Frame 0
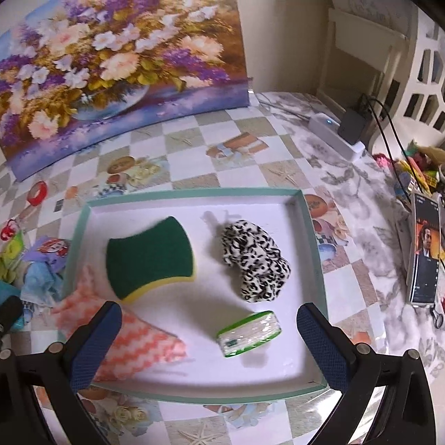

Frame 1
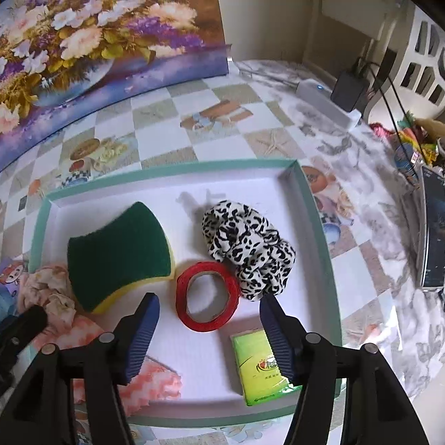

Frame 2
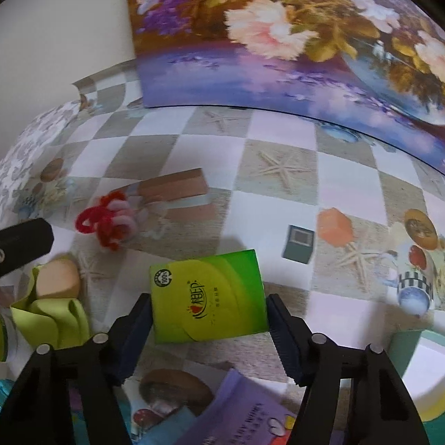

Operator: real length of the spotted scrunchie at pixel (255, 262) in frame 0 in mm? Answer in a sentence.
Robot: A ruler laid along the spotted scrunchie at pixel (255, 262) in frame 0 would read about 94 millimeters.
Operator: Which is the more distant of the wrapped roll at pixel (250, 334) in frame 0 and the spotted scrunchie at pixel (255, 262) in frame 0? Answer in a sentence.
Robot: Of the two, the wrapped roll at pixel (250, 334) in frame 0 and the spotted scrunchie at pixel (255, 262) in frame 0, the farther is the spotted scrunchie.
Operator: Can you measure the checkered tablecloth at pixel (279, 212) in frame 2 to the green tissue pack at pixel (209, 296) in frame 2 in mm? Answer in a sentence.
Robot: The green tissue pack at pixel (209, 296) in frame 2 lies at a distance from the checkered tablecloth at pixel (279, 212) in frame 2 of about 79 millimeters.
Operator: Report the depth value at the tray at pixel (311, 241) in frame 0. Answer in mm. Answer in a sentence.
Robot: Seen from the camera, the tray at pixel (311, 241) in frame 0 lies at a depth of 218 millimeters.
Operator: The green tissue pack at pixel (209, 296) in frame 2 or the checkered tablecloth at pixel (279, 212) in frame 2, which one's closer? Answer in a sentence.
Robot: The nearer to the camera, of the checkered tablecloth at pixel (279, 212) in frame 2 and the green tissue pack at pixel (209, 296) in frame 2, is the green tissue pack.
